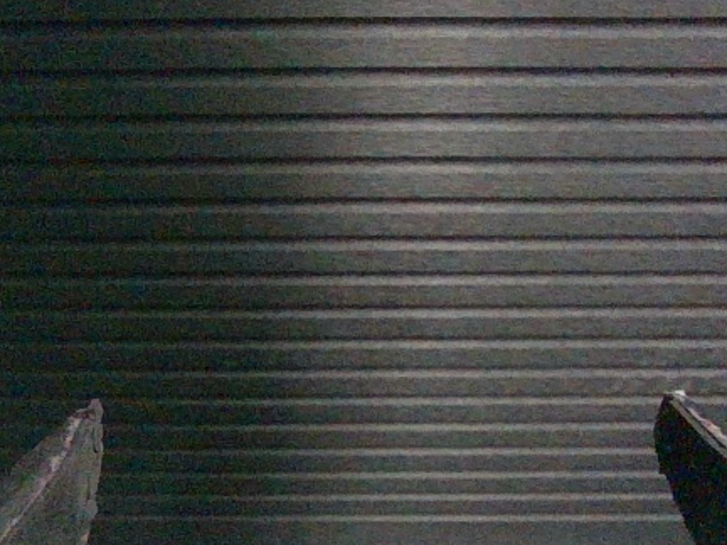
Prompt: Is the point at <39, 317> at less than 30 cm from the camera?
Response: no

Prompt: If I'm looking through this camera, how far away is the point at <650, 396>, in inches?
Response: about 17.7 in

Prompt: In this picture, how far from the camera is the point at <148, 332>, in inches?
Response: about 15.5 in

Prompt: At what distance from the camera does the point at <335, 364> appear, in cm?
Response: about 42.2 cm

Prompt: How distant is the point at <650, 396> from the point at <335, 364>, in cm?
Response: about 20.4 cm

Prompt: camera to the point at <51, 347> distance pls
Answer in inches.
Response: about 15.5 in

